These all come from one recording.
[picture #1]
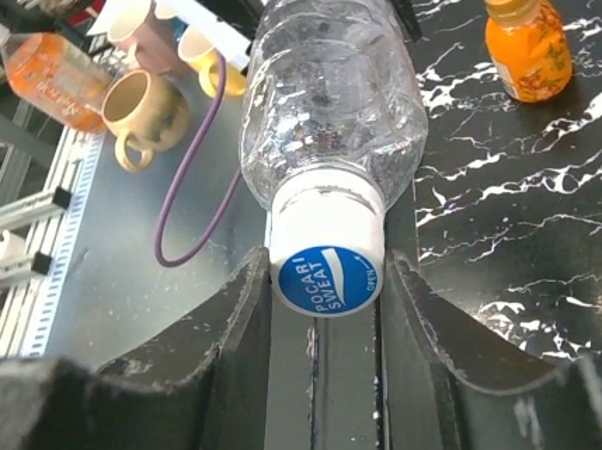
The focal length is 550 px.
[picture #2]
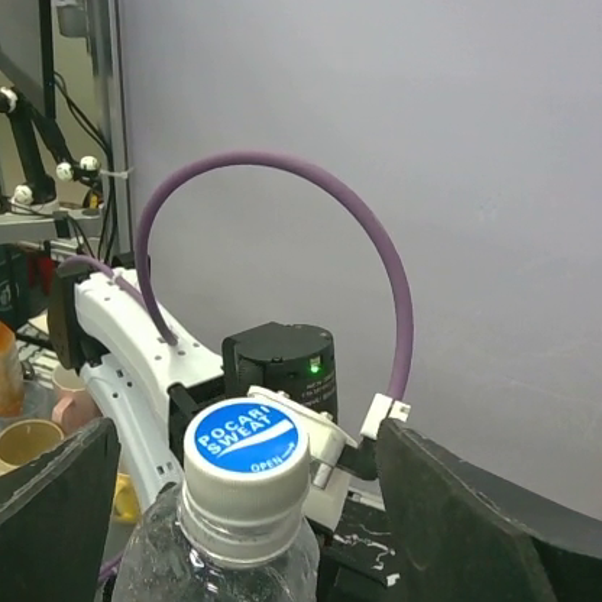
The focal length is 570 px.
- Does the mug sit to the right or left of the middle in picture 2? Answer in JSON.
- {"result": "left"}
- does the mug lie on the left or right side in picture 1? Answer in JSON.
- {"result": "left"}
